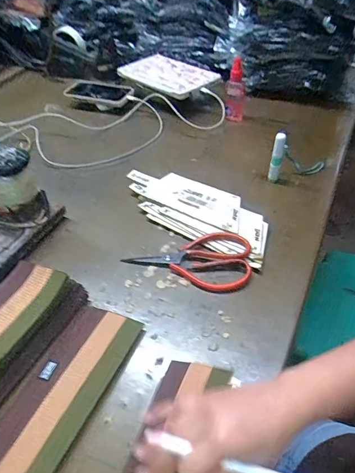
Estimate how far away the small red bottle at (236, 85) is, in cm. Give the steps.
Edges: (238, 56), (234, 121)
Actual size: about 13.6 cm
Size in pixels = sqrt((238 - 234)^2 + (121 - 56)^2) = 65 px
Focal length: about 360 px
Depth = focal length * actual size / size in pixels = 360 * 13.6 / 65 = 75.3 cm
